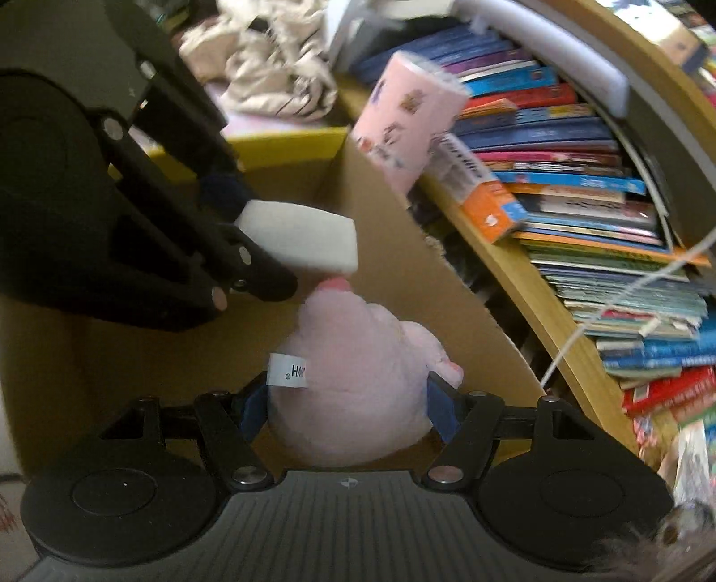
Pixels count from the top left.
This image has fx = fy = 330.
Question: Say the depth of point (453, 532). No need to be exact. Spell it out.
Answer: Four centimetres

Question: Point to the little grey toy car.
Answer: Not in view

